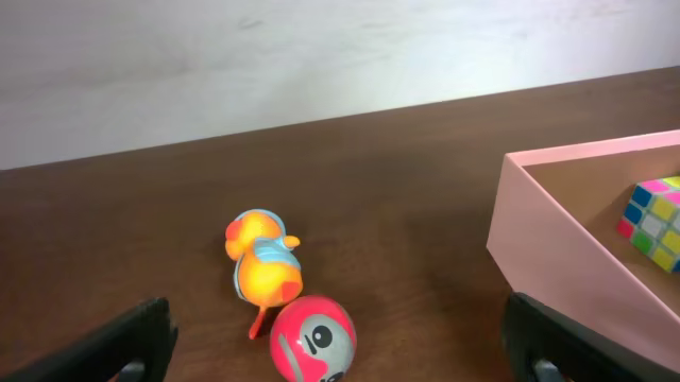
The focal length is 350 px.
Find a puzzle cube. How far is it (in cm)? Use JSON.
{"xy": [650, 222], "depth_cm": 28.6}
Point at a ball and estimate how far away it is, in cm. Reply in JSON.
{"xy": [312, 339], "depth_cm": 21.3}
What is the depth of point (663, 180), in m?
0.28
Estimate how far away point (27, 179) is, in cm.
54.5
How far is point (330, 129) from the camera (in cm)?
58.5
